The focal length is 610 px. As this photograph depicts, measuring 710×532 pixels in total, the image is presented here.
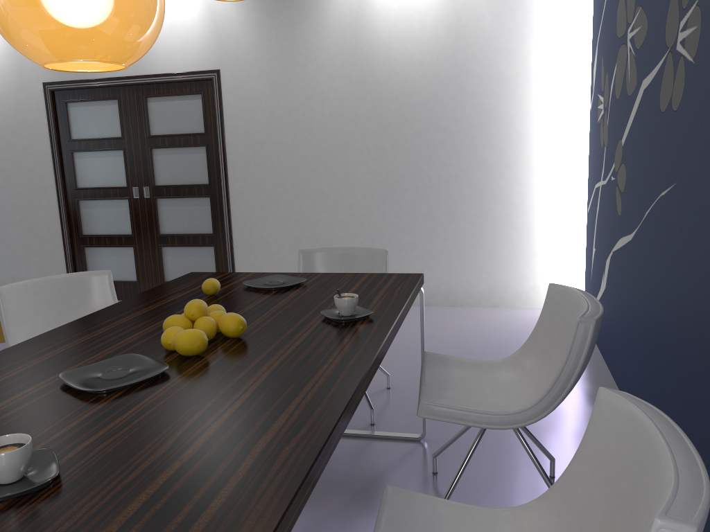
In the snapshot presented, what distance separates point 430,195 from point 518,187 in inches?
27.5

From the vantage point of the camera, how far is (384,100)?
5.00 m

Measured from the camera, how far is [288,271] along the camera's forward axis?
17.9 ft

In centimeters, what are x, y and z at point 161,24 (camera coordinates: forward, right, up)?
(135, -43, 53)

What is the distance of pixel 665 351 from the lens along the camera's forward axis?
7.93 ft

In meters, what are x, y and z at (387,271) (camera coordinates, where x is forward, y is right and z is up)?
(3.32, 0.17, -0.03)

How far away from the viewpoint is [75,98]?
5634mm

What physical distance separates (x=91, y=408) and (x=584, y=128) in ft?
14.1

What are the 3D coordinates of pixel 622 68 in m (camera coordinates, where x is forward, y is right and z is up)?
(3.25, 1.42, 1.04)

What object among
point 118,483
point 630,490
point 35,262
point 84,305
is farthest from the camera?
point 35,262

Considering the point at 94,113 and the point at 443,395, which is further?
the point at 94,113

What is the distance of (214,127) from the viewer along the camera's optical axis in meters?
5.39

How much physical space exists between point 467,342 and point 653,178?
1924 mm

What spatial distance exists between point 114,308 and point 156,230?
3569 millimetres

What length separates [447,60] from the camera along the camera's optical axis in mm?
4837

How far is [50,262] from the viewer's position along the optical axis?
6.00 m

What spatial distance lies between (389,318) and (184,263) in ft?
13.4

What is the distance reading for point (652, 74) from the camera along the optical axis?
104 inches

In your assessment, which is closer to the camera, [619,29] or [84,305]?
[84,305]

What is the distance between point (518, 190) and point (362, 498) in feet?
10.5

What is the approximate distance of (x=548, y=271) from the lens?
4970 mm

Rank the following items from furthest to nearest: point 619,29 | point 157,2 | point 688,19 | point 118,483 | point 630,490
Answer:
point 619,29 → point 688,19 → point 157,2 → point 630,490 → point 118,483

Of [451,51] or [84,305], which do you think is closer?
[84,305]
